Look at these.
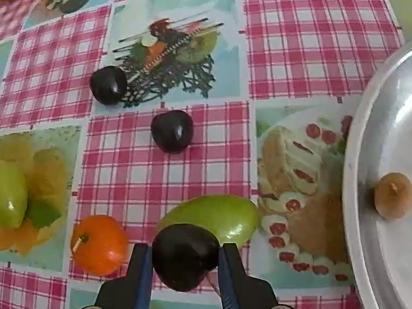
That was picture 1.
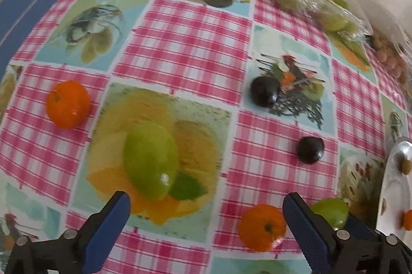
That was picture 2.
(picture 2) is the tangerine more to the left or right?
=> left
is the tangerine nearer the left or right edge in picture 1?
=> left
